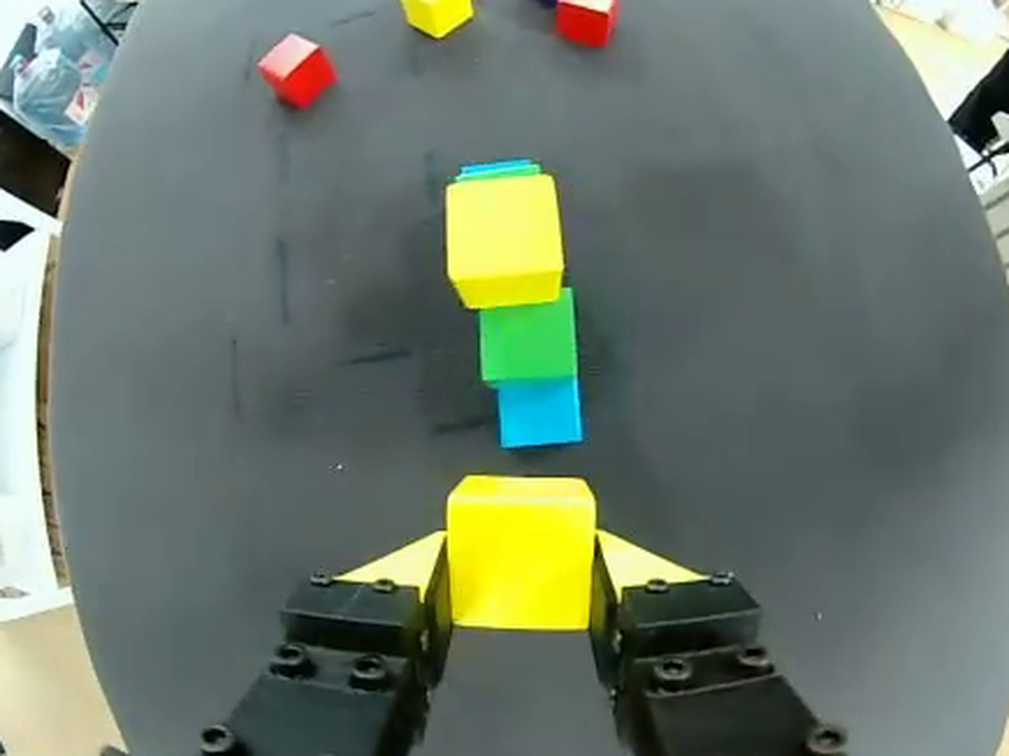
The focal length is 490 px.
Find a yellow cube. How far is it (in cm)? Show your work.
Pixel: (504, 237)
Endpoints: (499, 179), (509, 304)
Span in pixels = sqrt((509 - 499)**2 + (304 - 179)**2) = 125 px
True span ~ 3.6 cm
Distance = focal length * true span / span in pixels = 490 * 3.6 / 125 = 14.1 cm
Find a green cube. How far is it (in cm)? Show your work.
Pixel: (530, 342)
Endpoints: (480, 340), (575, 332)
Span in pixels = sqrt((575 - 480)**2 + (340 - 332)**2) = 95 px
True span ~ 3.0 cm
Distance = focal length * true span / span in pixels = 490 * 3.0 / 95 = 15.5 cm
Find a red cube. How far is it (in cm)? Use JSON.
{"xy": [298, 70], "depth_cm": 22.0}
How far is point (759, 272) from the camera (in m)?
0.218
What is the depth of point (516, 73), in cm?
24.3
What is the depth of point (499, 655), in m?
0.192
